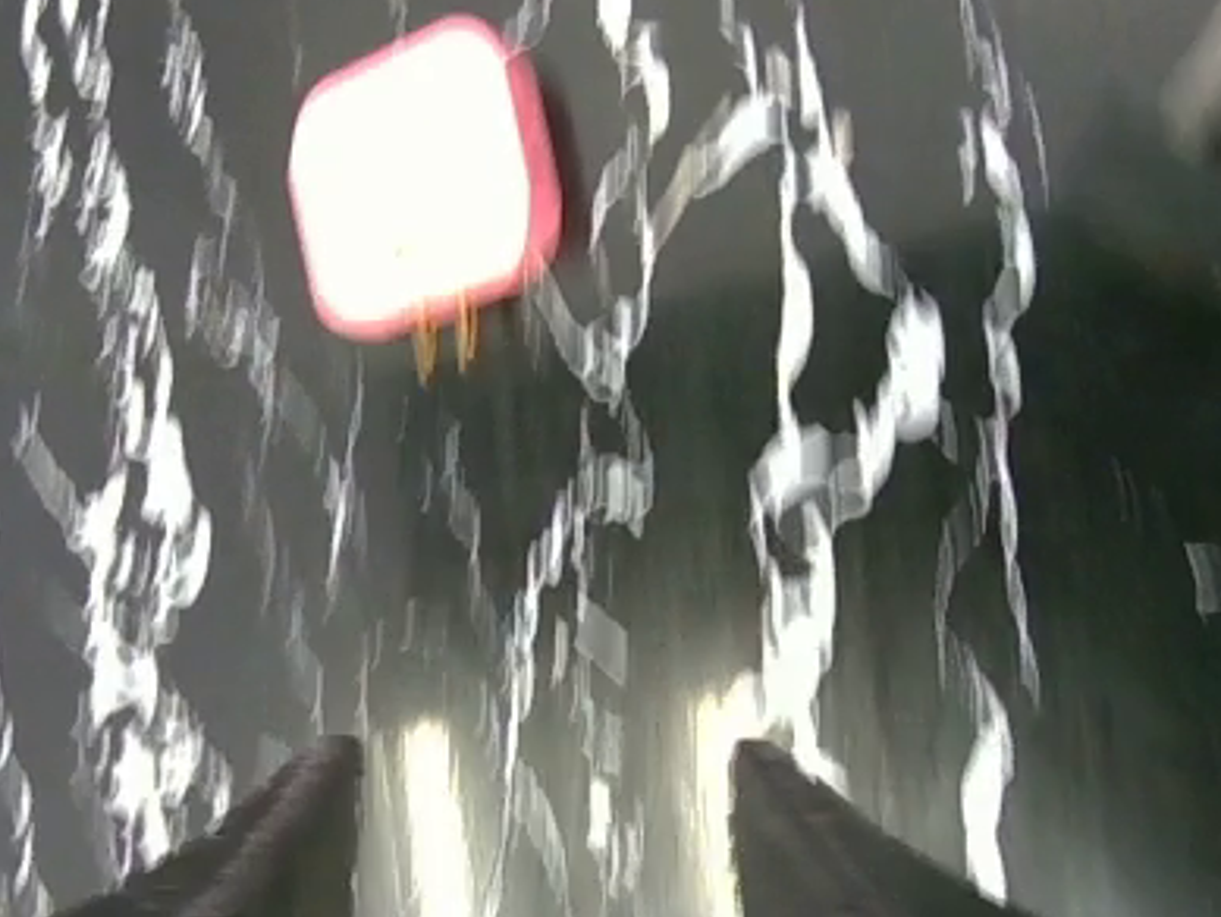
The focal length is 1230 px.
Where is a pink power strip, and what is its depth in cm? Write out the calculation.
Pixel: (428, 202)
Opposite edges: (394, 45), (451, 316)
Size in the image = √((451 - 394)² + (316 - 45)²) = 277 px
Actual size ≈ 6.4 cm
Depth = focal length · actual size / size in the image = 1230 · 6.4 / 277 = 28.4 cm
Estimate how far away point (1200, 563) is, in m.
0.236
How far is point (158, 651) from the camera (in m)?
0.375
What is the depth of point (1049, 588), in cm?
24.9
